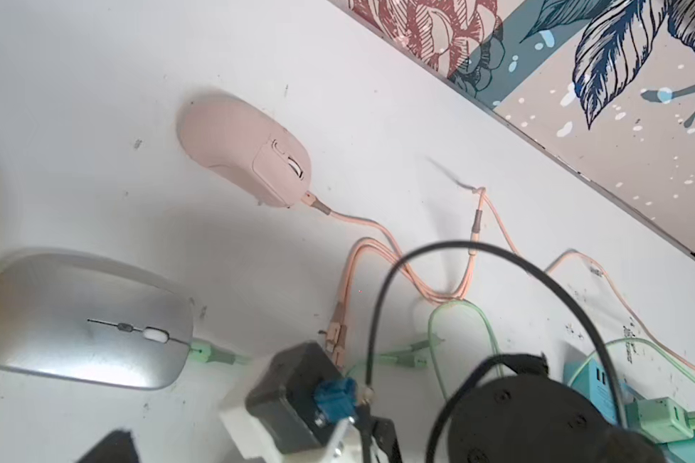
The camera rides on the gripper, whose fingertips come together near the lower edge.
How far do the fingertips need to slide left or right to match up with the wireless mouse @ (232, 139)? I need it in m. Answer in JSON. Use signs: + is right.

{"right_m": -0.099}

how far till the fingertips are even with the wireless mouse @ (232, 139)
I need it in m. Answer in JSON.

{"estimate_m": 0.271}

